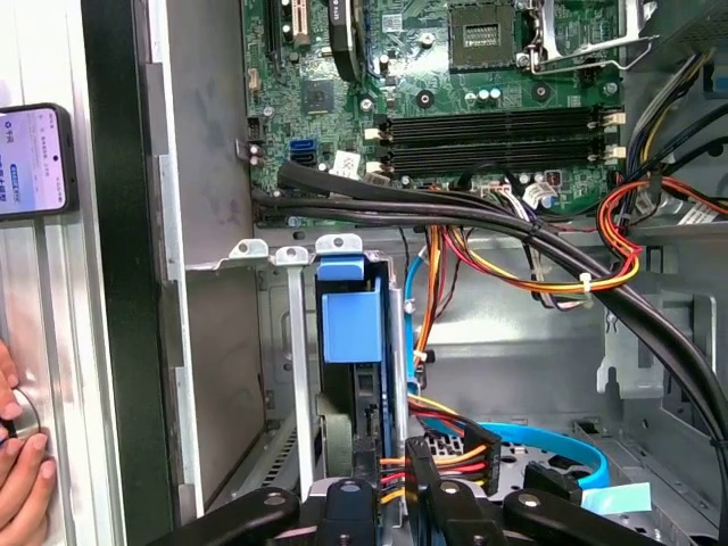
depth to the spot at 141,239 (cm) ... 15.5
the spot at 337,50 depth value (cm) ... 23.3
camera range to the spot at 240,47 (cm) ... 30.5
distance between the spot at 233,230 and the spot at 118,379 (cm) ... 14.0
more remote of the spot at 233,230 and the spot at 118,379 ... spot at 233,230
line length the spot at 337,50 to the spot at 441,31 (cm) ... 9.8
the spot at 441,31 depth from viewpoint (cm) ... 29.3
distance camera to the spot at 692,458 (cm) ... 23.5
